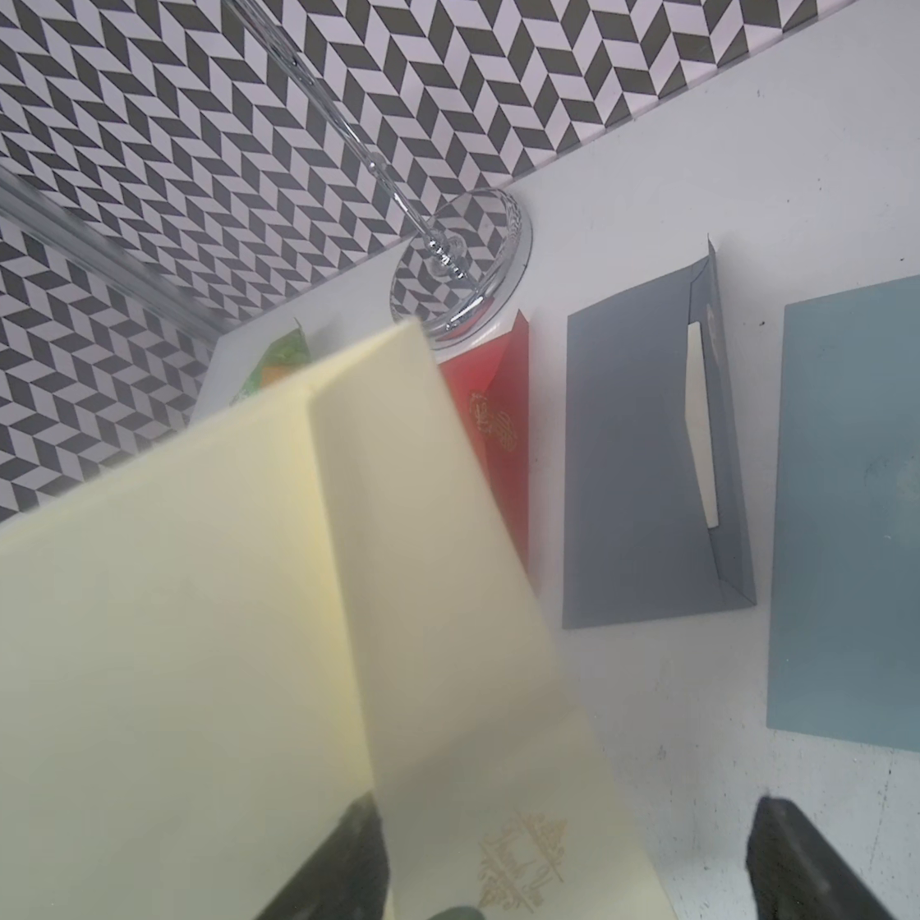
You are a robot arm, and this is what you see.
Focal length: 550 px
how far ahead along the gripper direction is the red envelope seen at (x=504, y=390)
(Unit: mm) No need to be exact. Projected onto the approach axis, the distance from the fingertips to the red envelope seen at (x=504, y=390) comes to 328 mm.
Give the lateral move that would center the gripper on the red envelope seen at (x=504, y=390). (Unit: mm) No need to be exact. Taken left-right from the claw, the red envelope seen at (x=504, y=390) is located 29 mm to the left.
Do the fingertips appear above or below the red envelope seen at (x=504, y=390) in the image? The fingertips appear below the red envelope seen at (x=504, y=390) in the image.
